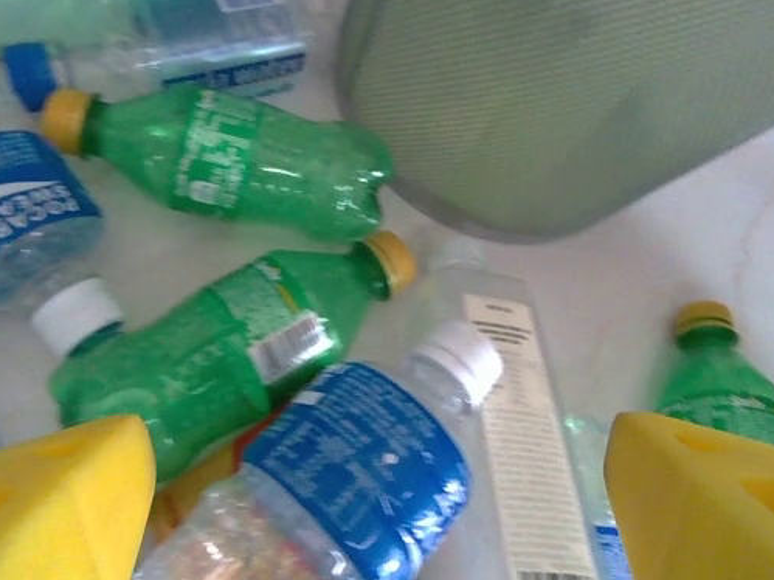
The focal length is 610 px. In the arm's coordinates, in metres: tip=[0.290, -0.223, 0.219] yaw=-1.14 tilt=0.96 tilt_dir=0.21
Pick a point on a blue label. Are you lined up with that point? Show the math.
Blue label: pixel (362, 469)
Where the gripper would land if lowered straight down: (283, 485)
Offset right in the picture ≈ 0.021 m
Offset up in the picture ≈ 0.005 m
Picture right, in the arm's axes = (cos(yaw), sin(yaw)) = (cos(-1.14), sin(-1.14)) = (0.418, -0.909)
Picture up, in the arm's axes = (-sin(yaw), cos(yaw)) = (0.909, 0.418)
Move = offset right × picture right + offset up × picture up = 0.021 × (0.418, -0.909) + 0.005 × (0.909, 0.418) = (0.013, -0.017) m
Target = tip + move = (0.290, -0.223) + (0.013, -0.017) = (0.303, -0.240) m
Distance to move = √(0.013² + (-0.017)²) = 0.021 m
Lined up (within 0.02 m)? 0.021 ≥ 0.02, so no
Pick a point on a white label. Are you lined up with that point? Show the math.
White label: pixel (515, 422)
Where the gripper would land if lowered straight down: (283, 485)
Offset right in the picture ≈ 0.093 m
Offset up in the picture ≈ 0.025 m
Picture right, in the arm's axes = (cos(yaw), sin(yaw)) = (cos(-1.14), sin(-1.14)) = (0.418, -0.909)
Picture up, in the arm's axes = (-sin(yaw), cos(yaw)) = (0.909, 0.418)
Move = offset right × picture right + offset up × picture up = 0.093 × (0.418, -0.909) + 0.025 × (0.909, 0.418) = (0.062, -0.074) m
Target = tip + move = (0.290, -0.223) + (0.062, -0.074) = (0.352, -0.297) m
Distance to move = √(0.062² + (-0.074)²) = 0.097 m
Lined up (within 0.02 m)? 0.097 ≥ 0.02, so no
